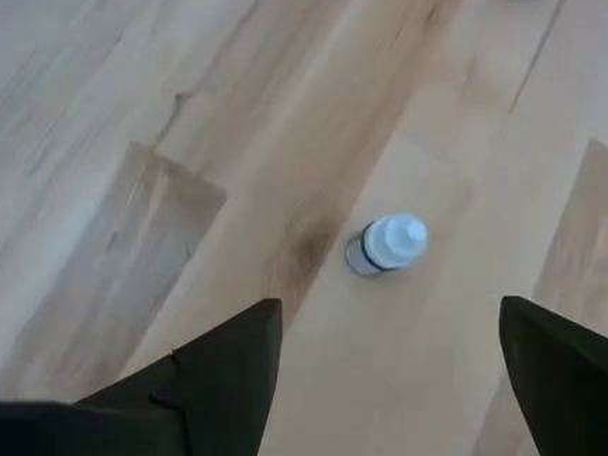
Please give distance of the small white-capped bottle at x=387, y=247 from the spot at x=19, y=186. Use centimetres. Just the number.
13.0
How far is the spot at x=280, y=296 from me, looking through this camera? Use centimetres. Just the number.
17.7
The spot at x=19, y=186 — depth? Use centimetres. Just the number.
17.1
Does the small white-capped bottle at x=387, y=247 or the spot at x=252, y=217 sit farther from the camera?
spot at x=252, y=217
